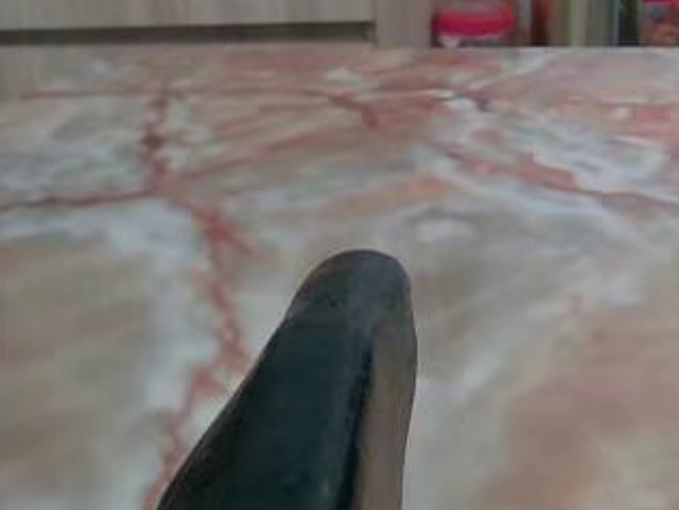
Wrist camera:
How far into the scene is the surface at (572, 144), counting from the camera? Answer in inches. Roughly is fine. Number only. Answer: 20
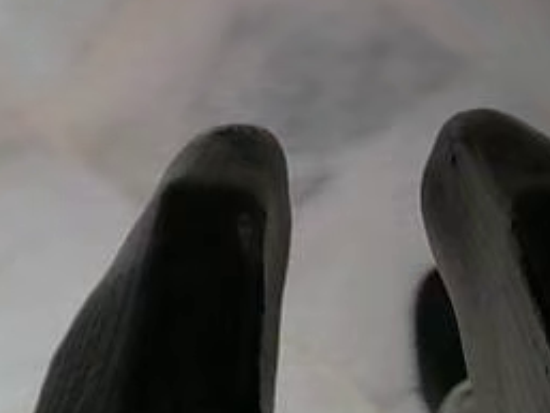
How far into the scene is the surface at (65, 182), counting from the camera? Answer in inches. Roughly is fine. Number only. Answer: 28
